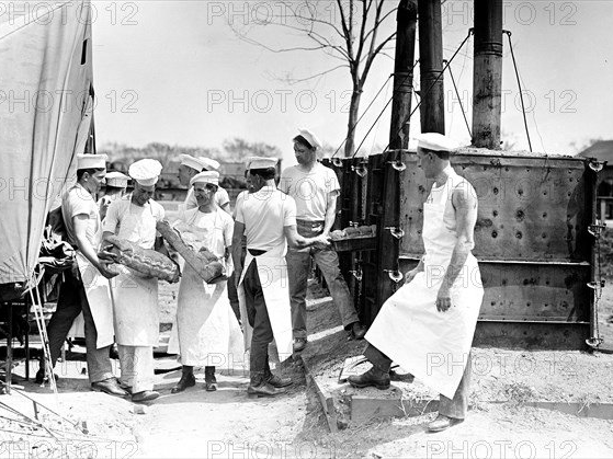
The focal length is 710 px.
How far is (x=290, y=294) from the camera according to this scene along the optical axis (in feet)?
23.5

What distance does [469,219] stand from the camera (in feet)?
15.5

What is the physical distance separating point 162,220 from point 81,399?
1.66m

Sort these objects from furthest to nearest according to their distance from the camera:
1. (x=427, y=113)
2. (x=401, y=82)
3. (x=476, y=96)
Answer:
(x=401, y=82) → (x=427, y=113) → (x=476, y=96)

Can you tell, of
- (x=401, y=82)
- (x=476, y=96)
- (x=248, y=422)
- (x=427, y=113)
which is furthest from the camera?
(x=401, y=82)

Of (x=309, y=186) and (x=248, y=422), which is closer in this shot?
(x=248, y=422)

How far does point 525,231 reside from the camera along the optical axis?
648 centimetres

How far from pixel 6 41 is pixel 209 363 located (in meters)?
3.26

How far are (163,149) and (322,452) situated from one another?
7086 cm

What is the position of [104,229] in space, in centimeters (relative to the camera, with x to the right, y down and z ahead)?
(-174, 0, 616)

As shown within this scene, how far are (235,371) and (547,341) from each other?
124 inches

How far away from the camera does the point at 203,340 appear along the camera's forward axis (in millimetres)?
6519

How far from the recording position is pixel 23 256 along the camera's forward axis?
5.51 meters

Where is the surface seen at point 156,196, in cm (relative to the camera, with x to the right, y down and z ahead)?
(-553, -121, 2624)

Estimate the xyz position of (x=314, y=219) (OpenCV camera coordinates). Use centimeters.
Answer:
(8, -10, 736)

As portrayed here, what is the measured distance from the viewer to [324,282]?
34.5ft

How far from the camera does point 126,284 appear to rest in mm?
6257

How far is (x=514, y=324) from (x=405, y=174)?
5.55ft

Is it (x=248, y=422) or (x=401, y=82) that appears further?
(x=401, y=82)

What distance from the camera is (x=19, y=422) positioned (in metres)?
5.07

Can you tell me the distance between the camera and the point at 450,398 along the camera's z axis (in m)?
4.80

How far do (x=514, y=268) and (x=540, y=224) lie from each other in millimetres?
481

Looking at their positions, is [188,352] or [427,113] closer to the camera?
[188,352]
